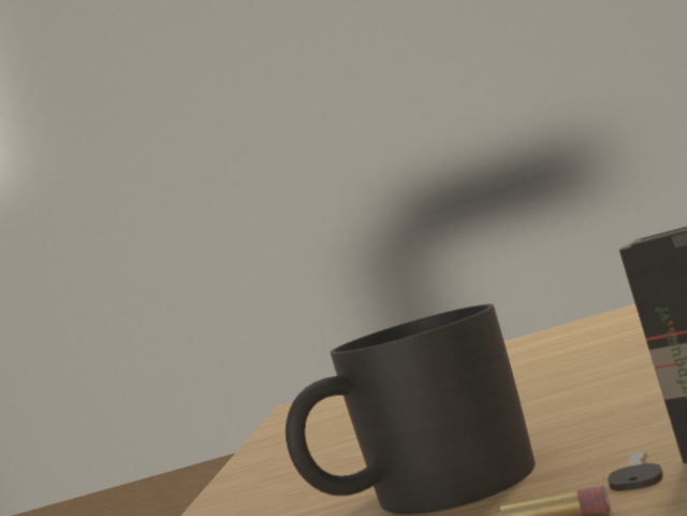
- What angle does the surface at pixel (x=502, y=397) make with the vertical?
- Roughly 2°.
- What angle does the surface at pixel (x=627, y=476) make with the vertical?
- Roughly 88°.
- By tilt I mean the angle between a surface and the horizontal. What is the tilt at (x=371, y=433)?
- Roughly 88°.
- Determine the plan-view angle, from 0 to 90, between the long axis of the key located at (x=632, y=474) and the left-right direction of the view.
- Roughly 66°.
